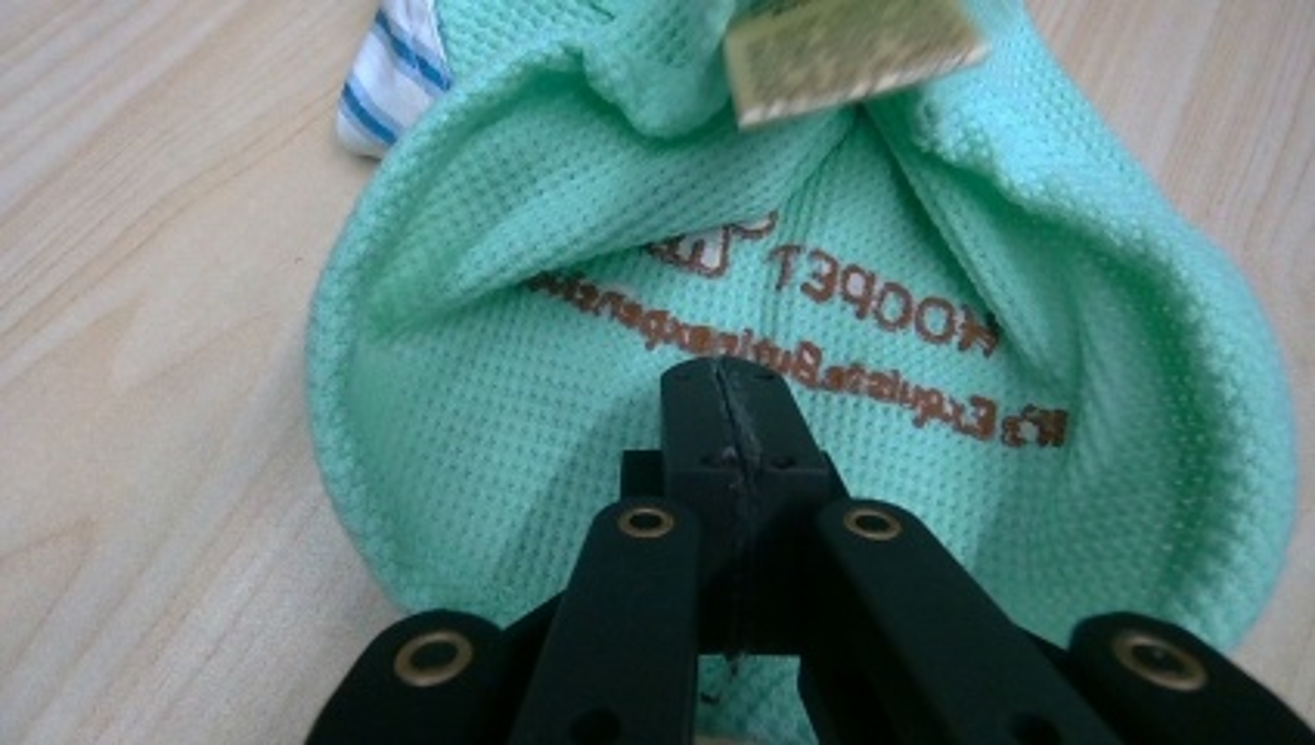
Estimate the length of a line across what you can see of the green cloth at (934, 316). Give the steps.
Physical size ≈ 12.7 cm
Edges: (319, 298), (1267, 327)
Size in pixels = √((1267 − 319)² + (327 − 298)²) = 948 px
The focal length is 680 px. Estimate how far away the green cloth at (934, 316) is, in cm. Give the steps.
Depth = focal length × physical size ÷ size in pixels = 680 × 12.7 ÷ 948 = 9.1 cm
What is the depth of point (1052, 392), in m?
0.100
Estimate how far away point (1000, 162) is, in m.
0.095
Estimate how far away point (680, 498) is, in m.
0.075
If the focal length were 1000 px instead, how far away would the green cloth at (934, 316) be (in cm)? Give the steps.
Depth = focal length × physical size ÷ size in pixels = 1000 × 12.7 ÷ 948 = 13.4 cm
